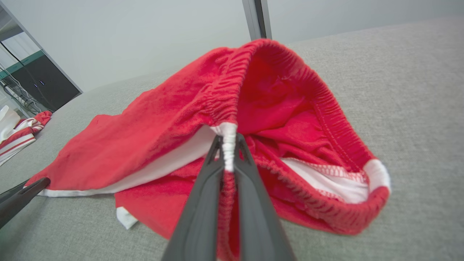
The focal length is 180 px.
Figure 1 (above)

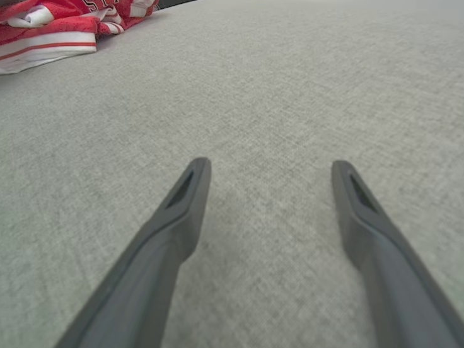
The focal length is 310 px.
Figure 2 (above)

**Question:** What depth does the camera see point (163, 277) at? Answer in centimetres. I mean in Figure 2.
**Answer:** 7.2

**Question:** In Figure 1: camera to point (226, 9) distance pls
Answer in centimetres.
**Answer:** 55.3

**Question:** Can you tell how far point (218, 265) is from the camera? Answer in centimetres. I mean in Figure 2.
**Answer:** 9.4

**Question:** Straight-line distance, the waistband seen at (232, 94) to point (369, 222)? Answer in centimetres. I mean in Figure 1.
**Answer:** 10.4

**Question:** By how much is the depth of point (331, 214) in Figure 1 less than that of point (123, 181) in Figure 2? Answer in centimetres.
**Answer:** 4.1

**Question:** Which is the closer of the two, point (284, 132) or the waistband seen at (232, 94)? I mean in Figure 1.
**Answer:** waistband seen at (232, 94)

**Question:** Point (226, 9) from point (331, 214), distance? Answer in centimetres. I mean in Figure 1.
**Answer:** 62.7

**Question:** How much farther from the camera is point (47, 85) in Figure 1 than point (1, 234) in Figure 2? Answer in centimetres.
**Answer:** 134.9

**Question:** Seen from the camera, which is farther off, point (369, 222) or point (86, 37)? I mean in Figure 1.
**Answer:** point (86, 37)

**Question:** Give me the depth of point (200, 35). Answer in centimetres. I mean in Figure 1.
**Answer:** 62.4

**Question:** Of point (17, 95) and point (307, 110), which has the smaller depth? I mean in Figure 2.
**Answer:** point (307, 110)

